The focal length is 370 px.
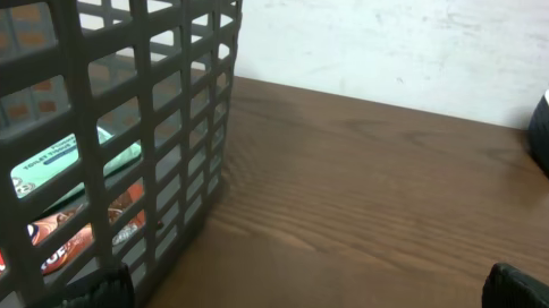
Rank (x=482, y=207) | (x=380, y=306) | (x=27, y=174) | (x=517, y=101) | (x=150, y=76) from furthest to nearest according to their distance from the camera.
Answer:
1. (x=517, y=101)
2. (x=482, y=207)
3. (x=27, y=174)
4. (x=380, y=306)
5. (x=150, y=76)

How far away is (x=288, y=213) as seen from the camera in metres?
0.358

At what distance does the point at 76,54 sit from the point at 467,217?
1.215 ft

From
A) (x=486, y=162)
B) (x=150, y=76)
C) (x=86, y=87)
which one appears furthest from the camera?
(x=486, y=162)

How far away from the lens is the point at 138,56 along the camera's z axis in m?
0.159

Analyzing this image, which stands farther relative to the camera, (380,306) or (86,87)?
(380,306)

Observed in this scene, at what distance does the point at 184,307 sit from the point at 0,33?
0.291 meters

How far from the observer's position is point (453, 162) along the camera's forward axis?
17.81 inches

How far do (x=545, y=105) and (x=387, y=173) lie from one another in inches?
9.54

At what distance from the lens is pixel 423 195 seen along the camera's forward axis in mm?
392

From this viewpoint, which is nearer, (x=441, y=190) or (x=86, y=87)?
(x=86, y=87)

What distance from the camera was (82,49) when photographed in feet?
0.424

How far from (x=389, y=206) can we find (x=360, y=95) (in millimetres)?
271

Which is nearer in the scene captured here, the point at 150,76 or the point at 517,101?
the point at 150,76

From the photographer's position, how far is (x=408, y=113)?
1.843ft

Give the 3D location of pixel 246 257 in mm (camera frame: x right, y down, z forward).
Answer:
(-22, 86, 310)

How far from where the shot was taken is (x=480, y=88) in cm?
54.0

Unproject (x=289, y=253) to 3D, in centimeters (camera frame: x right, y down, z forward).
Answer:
(1.4, 8.5, 31.7)

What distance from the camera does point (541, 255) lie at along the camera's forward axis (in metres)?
0.326

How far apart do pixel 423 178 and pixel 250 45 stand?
353 millimetres

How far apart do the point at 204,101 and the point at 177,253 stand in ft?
0.431

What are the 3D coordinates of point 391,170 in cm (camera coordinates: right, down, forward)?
(14.1, 2.0, 43.0)

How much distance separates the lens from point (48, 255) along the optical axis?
0.481 feet
